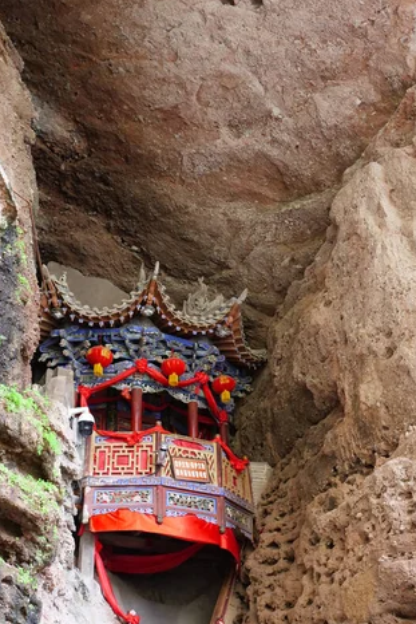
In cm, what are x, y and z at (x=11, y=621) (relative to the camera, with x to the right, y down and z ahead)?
(-136, 214, 654)

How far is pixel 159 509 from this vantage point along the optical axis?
979 centimetres

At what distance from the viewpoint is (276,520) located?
10.2m

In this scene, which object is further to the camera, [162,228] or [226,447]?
[162,228]

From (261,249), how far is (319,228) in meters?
0.84

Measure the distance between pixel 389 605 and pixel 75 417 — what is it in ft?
13.4

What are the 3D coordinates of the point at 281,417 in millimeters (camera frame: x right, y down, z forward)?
(859, 1225, 10909)

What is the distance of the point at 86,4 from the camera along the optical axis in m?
11.3

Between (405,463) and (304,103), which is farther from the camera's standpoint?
(304,103)

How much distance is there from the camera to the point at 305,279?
11596 mm

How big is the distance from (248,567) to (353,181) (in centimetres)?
453

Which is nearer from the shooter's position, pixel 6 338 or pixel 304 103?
pixel 6 338

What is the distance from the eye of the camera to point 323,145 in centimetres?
1186

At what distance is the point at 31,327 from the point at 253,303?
4814mm

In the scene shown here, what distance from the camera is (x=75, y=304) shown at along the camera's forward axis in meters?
11.0

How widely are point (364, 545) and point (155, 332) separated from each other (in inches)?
162

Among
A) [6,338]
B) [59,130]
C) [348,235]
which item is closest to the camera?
[6,338]

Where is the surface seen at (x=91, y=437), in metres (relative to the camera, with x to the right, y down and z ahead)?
(-1.29, 1.38, 10.38)

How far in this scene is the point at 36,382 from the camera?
11.3m

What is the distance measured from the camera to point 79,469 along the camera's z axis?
897cm

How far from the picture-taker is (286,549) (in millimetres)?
9694

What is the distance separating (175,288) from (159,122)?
239cm

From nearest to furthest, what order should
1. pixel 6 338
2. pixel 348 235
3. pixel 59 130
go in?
1. pixel 6 338
2. pixel 348 235
3. pixel 59 130
